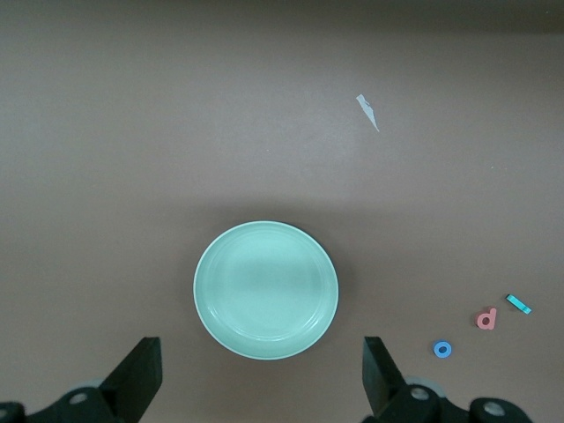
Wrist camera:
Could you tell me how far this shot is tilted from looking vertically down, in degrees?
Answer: 8
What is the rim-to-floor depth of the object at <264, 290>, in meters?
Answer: 0.022
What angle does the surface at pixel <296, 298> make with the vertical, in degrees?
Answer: 88
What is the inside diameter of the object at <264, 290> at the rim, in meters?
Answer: 0.187
